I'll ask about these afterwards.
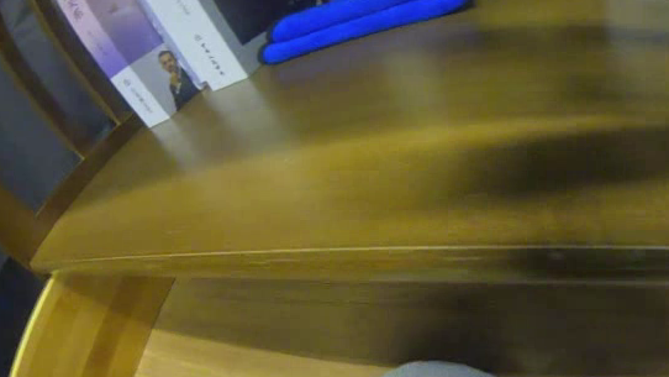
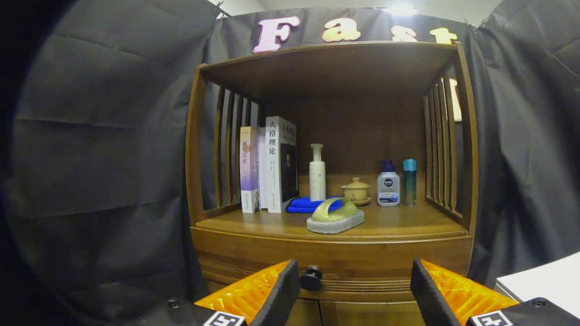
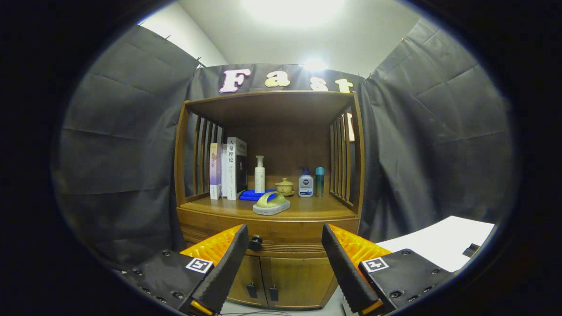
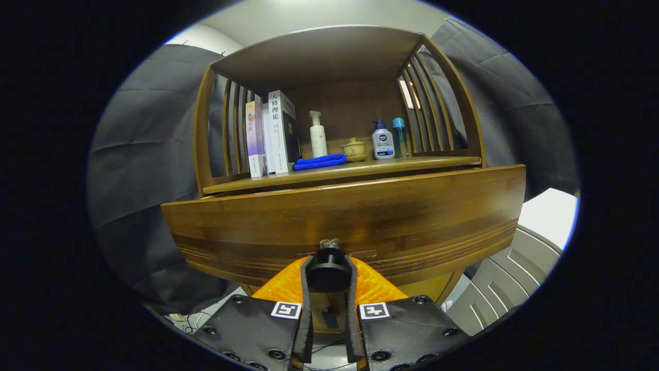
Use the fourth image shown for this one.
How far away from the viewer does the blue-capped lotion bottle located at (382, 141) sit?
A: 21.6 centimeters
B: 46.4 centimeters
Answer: B: 46.4 centimeters
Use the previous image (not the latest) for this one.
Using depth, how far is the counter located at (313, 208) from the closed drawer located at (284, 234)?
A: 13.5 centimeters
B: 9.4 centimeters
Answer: A: 13.5 centimeters
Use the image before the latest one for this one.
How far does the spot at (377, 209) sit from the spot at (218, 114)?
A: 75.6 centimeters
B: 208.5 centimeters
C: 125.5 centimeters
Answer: C: 125.5 centimeters
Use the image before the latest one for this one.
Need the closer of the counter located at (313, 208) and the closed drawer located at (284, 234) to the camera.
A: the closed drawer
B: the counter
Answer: A: the closed drawer
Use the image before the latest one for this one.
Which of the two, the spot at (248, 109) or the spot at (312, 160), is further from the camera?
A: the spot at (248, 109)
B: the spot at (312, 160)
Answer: B: the spot at (312, 160)
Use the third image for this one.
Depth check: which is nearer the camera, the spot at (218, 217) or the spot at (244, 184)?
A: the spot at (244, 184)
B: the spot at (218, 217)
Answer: B: the spot at (218, 217)
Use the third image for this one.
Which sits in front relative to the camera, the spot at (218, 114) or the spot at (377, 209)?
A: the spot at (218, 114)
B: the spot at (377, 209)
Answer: A: the spot at (218, 114)
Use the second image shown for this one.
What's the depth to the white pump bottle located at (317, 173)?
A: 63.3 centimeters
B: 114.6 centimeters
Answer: A: 63.3 centimeters
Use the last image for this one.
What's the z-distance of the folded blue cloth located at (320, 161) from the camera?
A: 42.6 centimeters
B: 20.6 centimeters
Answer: A: 42.6 centimeters
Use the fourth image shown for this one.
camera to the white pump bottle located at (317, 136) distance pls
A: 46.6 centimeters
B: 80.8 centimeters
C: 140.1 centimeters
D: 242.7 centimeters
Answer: A: 46.6 centimeters
